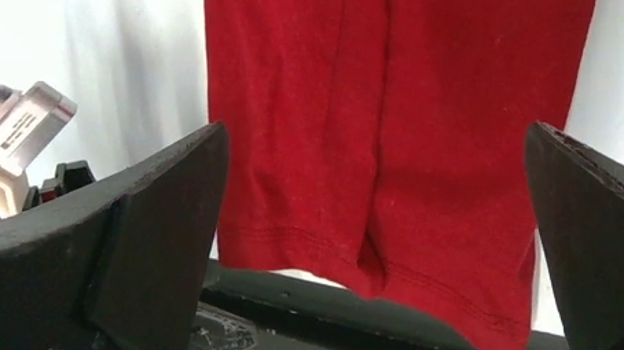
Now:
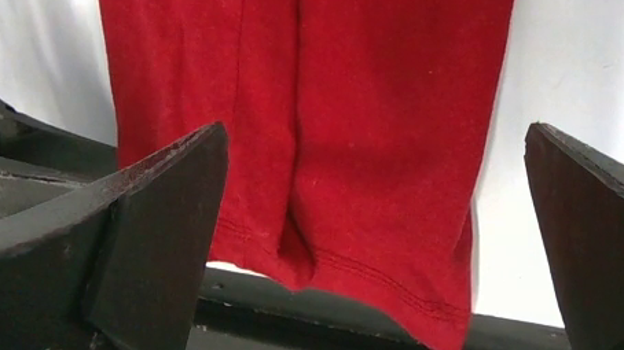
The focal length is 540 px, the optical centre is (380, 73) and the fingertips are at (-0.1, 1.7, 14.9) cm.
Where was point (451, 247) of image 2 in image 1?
[516, 266]
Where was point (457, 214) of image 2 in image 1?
[524, 236]
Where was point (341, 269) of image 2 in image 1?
[411, 282]
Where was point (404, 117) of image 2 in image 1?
[479, 147]
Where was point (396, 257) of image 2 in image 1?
[464, 273]
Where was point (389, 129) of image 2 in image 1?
[464, 157]
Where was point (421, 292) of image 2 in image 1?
[485, 306]
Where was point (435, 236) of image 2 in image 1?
[502, 256]
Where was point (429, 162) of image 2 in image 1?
[501, 188]
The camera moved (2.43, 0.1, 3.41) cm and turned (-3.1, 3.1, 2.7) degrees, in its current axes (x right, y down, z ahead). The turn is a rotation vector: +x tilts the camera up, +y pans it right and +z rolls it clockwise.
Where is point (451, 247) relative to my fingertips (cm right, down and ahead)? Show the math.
Same point in image 1: (516, 266)
Lens distortion: small
With the camera's turn undone = (516, 266) rotated by (3.1, -3.1, -2.7) degrees = (491, 226)
Shift in x = 491 − 451 = 40 px
Pixels from centre = 491 − 380 = 111 px
Depth = (focal length × move right − pixels from centre × move ahead) ÷ shift = (540 × 2.43 − 111 × 3.41) ÷ 40 = (1312.2 − 378.51) ÷ 40 = 933.69 ÷ 40 = 23.3 cm
Right of the camera = (x − centre x) × depth ÷ focal length = (451 − 380) × 23.3 ÷ 540 = 3.1 cm
Down from the camera = (y − centre y) × depth ÷ focal length = (247 − 73) × 23.3 ÷ 540 = 7.5 cm
Offset = (right, down, depth) − fingertips = (3.1, 7.5, 23.3) − (-0.1, 1.7, 14.9) = (3.2, 5.8, 8.4) cm
Would closing now pinch that exact spot? no
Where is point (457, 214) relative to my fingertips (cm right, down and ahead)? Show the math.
Same point in image 1: (524, 236)
Lens distortion: small
With the camera's turn undone = (524, 236) rotated by (3.1, -3.1, -2.7) degrees = (498, 197)
Shift in x = 498 − 457 = 41 px
Pixels from centre = 498 − 380 = 118 px
Depth = (focal length × move right − pixels from centre × move ahead) ÷ shift = (540 × 2.43 − 118 × 3.41) ÷ 41 = (1312.2 − 402.38) ÷ 41 = 909.82 ÷ 41 = 22.2 cm
Right of the camera = (x − centre x) × depth ÷ focal length = (457 − 380) × 22.2 ÷ 540 = 3.2 cm
Down from the camera = (y − centre y) × depth ÷ focal length = (214 − 73) × 22.2 ÷ 540 = 5.8 cm
Offset = (right, down, depth) − fingertips = (3.2, 5.8, 22.2) − (-0.1, 1.7, 14.9) = (3.3, 4.1, 7.3) cm
Would closing now pinch that exact spot? no
